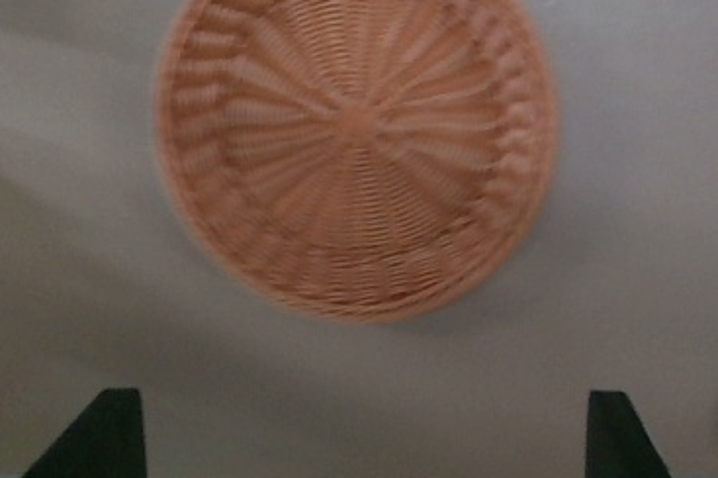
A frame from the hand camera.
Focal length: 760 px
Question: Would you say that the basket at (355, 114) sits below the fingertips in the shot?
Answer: No.

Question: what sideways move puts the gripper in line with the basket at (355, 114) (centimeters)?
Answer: It comes to 4.2 cm left.

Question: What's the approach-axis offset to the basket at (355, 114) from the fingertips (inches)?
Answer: Around 17.1 in forward.

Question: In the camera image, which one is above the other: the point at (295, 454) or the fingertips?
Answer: In the camera image, the fingertips are above the point at (295, 454).

